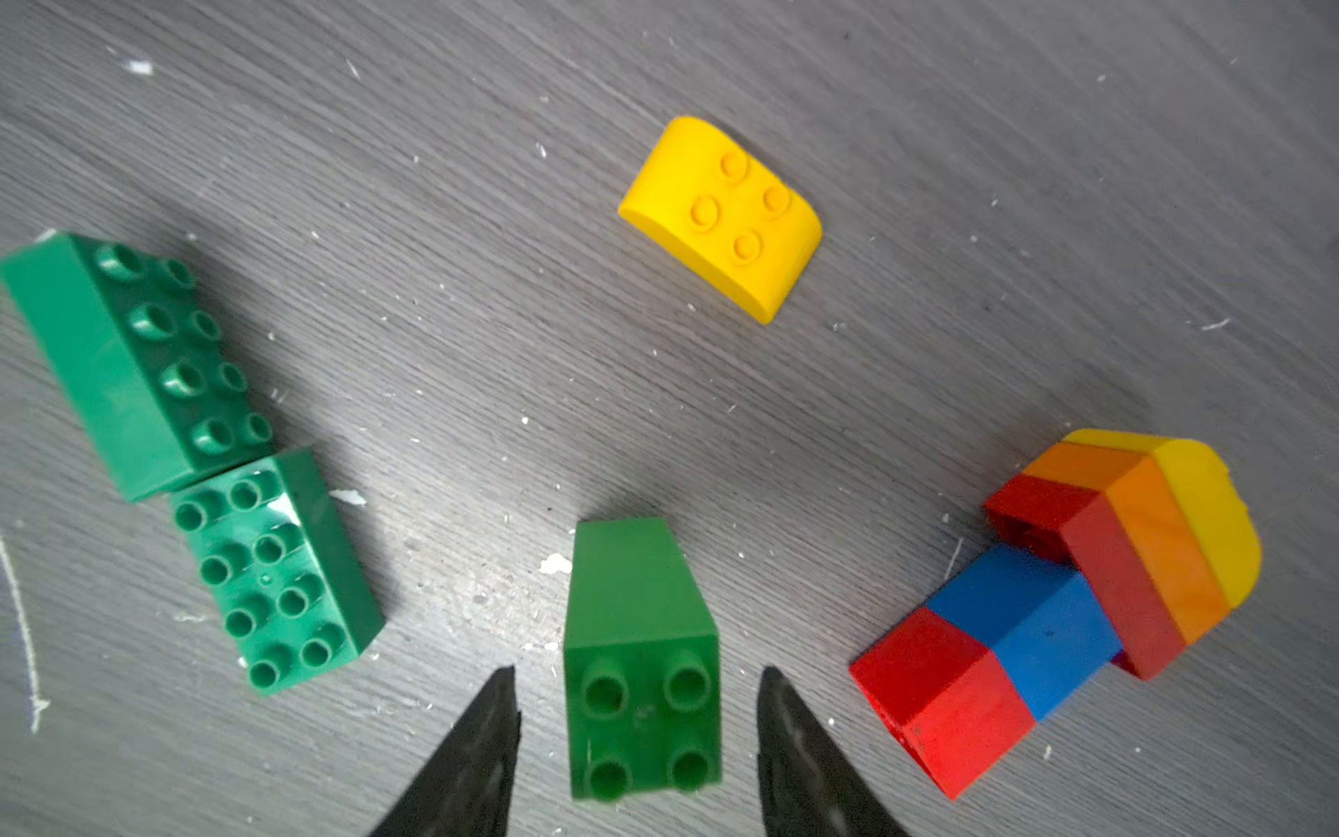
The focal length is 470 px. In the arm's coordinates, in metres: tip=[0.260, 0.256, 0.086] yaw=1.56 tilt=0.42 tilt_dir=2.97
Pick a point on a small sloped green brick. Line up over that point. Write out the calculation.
Small sloped green brick: at (643, 653)
Going straight down, the gripper lands at: (650, 689)
Gap right in the image ≈ -0.002 m
Gap up in the image ≈ 0.010 m
Image right, in the arm's axes = (cos(yaw), sin(yaw)) = (cos(1.56), sin(1.56)) = (0.011, 1.000)
Image up, in the arm's axes = (-sin(yaw), cos(yaw)) = (-1.000, 0.011)
Move = gap right * image right + gap up * image up = -0.002 * (0.011, 1.000) + 0.010 * (-1.000, 0.011) = (-0.010, -0.002) m
New position = tip + move = (0.260, 0.256) + (-0.010, -0.002) = (0.250, 0.254) m
Length of the move = sqrt((-0.010)^2 + (-0.002)^2) = 0.010 m
Lined up before the move (within 0.02 m)? 0.010 < 0.02, so yes
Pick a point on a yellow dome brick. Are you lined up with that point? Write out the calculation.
Yellow dome brick: at (720, 217)
Going straight down, the gripper lands at: (650, 689)
Gap right in the image ≈ 0.023 m
Gap up in the image ≈ 0.105 m
Image right, in the arm's axes = (cos(yaw), sin(yaw)) = (cos(1.56), sin(1.56)) = (0.011, 1.000)
Image up, in the arm's axes = (-sin(yaw), cos(yaw)) = (-1.000, 0.011)
Move = gap right * image right + gap up * image up = 0.023 * (0.011, 1.000) + 0.105 * (-1.000, 0.011) = (-0.105, 0.024) m
New position = tip + move = (0.260, 0.256) + (-0.105, 0.024) = (0.155, 0.280) m
Length of the move = sqrt((-0.105)^2 + 0.024^2) = 0.108 m
Lined up (within 0.02 m)? 0.108 >= 0.02, so no
